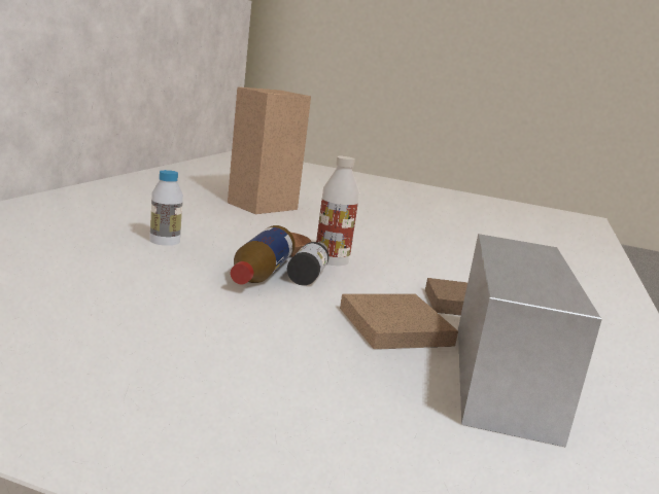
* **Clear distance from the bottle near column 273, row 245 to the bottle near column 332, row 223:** 5.0 cm
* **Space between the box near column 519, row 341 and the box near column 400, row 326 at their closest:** 0.4 cm
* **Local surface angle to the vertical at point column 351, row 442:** 90 deg
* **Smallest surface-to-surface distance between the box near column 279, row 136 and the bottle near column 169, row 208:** 25.6 cm
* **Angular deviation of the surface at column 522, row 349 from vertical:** 0 deg
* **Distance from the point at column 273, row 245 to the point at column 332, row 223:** 13.6 cm
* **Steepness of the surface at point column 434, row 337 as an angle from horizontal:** 89 deg
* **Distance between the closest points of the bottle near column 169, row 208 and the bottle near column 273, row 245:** 13.9 cm
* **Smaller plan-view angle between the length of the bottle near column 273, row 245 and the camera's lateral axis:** 77 deg
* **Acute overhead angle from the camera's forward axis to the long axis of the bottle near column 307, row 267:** 10 deg
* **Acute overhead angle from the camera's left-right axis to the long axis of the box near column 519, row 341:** 79 deg
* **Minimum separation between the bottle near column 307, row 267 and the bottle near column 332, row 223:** 0.8 cm
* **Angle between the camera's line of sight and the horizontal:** 17 deg
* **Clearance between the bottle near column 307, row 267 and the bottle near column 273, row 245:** 1.3 cm
